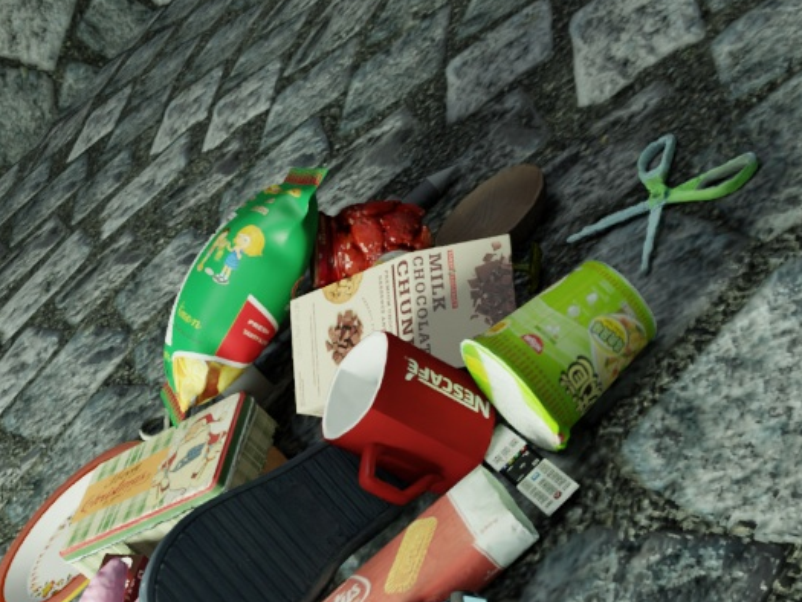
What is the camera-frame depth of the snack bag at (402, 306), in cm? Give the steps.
Edge pixels: (292, 360), (513, 282)
Real span across the view ~ 18.2 cm
Apparent span = sqrt((513 - 292)**2 + (360 - 282)**2) = 234 px
Focal length ~ 1400 px
Distance = focal length * real span / apparent span = 1400 * 18.2 / 234 = 108.9 cm
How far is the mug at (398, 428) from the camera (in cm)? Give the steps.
Edge pixels: (332, 384), (483, 461)
Real span across the view ~ 12.0 cm
Apparent span = sqrt((483 - 332)**2 + (461 - 384)**2) = 169 px
Distance = focal length * real span / apparent span = 1400 * 12.0 / 169 = 99.4 cm
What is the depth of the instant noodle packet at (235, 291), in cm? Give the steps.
Edge pixels: (296, 167), (181, 417)
Real span across the view ~ 24.9 cm
Apparent span = sqrt((296 - 181)**2 + (417 - 167)**2) = 275 px
Distance = focal length * real span / apparent span = 1400 * 24.9 / 275 = 126.8 cm
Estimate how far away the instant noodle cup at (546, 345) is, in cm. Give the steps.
Edge pixels: (494, 407), (647, 306)
Real span across the view ~ 12.5 cm
Apparent span = sqrt((647 - 494)**2 + (407 - 306)**2) = 183 px
Distance = focal length * real span / apparent span = 1400 * 12.5 / 183 = 95.6 cm
